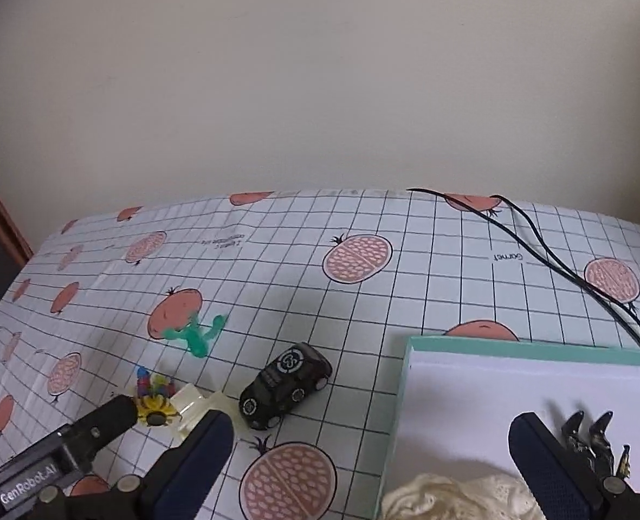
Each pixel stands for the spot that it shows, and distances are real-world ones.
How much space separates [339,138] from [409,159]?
3.72 inches

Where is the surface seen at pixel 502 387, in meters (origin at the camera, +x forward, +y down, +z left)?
(0.188, 0.084, -0.122)

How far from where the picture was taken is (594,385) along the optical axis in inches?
6.48

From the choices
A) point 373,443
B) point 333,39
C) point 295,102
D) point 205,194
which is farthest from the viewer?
point 205,194

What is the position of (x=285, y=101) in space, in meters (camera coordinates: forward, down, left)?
(0.406, -0.211, 0.051)

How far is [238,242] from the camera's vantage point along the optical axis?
386 millimetres

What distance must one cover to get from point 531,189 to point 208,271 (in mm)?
405

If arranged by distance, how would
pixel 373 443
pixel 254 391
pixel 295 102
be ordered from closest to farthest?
pixel 373 443
pixel 254 391
pixel 295 102

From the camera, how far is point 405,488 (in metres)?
0.138

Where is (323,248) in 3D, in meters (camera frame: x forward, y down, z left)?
(0.344, -0.011, -0.004)

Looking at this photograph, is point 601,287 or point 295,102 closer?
point 601,287

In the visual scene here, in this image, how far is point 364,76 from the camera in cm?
35.3

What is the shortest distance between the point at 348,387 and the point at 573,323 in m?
0.192

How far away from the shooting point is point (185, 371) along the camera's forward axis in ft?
0.877

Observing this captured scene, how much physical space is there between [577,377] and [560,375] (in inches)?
0.57

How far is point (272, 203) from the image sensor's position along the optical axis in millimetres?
436

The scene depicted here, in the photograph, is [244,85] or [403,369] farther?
[244,85]

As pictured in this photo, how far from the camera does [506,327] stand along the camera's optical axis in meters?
0.227

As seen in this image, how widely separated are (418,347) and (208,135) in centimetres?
44.0

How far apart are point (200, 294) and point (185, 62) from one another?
1.147 feet

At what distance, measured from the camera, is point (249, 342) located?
0.275m

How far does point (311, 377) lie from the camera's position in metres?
0.217

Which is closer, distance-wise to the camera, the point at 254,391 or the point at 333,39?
the point at 254,391
